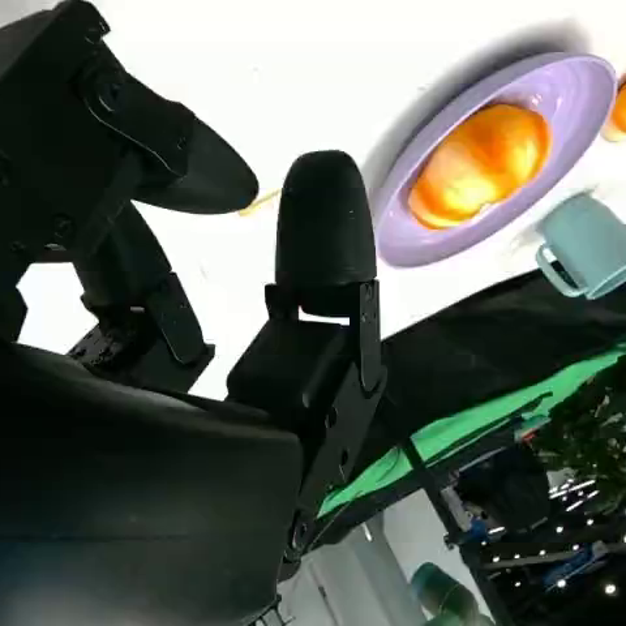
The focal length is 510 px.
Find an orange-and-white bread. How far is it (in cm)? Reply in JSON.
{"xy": [479, 164], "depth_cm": 31.7}
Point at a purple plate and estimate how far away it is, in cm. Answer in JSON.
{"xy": [573, 90], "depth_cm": 34.9}
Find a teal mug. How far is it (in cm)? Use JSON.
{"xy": [595, 253], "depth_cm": 52.9}
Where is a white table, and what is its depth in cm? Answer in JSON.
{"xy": [326, 77], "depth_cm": 24.8}
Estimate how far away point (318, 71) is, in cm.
24.3
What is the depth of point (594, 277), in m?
0.53
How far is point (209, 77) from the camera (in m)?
0.22
